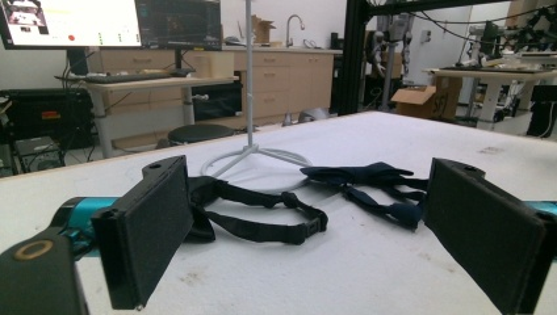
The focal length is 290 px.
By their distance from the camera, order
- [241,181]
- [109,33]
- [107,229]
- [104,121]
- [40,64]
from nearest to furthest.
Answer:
[107,229], [241,181], [109,33], [104,121], [40,64]

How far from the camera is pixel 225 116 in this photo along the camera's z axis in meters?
2.98

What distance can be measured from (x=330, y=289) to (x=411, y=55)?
4.32 metres

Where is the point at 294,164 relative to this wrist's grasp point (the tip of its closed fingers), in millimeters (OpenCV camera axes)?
(12, 2, 259)

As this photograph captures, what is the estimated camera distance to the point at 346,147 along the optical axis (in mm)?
443

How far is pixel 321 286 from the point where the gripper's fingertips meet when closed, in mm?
97

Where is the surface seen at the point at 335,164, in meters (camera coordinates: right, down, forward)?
(0.074, 0.010, 0.374)

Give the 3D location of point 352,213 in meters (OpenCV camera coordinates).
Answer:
(0.068, 0.051, 0.260)

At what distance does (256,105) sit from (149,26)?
1530mm

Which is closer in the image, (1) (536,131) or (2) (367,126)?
(2) (367,126)

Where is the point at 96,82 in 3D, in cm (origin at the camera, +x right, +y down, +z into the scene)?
(-82.2, -34.1, 127.8)

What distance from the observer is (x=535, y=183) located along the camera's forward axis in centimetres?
33.1

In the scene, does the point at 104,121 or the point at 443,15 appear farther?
the point at 443,15

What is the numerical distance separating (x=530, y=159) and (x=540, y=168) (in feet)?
0.12

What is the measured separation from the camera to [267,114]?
3197mm

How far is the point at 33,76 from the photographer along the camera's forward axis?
230.8 centimetres

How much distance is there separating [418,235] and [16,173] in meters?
1.52

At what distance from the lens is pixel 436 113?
2226mm

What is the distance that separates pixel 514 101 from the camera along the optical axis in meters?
2.65

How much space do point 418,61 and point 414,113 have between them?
204.0 centimetres

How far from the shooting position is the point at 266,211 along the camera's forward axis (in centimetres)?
25.9

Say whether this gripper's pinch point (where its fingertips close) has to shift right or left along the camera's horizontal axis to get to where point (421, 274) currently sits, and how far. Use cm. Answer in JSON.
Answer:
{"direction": "right", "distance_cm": 8.4}

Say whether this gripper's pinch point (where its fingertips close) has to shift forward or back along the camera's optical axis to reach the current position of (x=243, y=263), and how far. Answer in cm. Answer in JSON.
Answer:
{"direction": "forward", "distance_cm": 8.1}

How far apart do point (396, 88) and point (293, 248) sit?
3.98 m

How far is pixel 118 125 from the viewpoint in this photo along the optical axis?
168.7 centimetres

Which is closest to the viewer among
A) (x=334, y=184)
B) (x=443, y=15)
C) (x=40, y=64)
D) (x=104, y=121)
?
(x=334, y=184)

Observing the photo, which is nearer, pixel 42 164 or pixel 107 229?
pixel 107 229
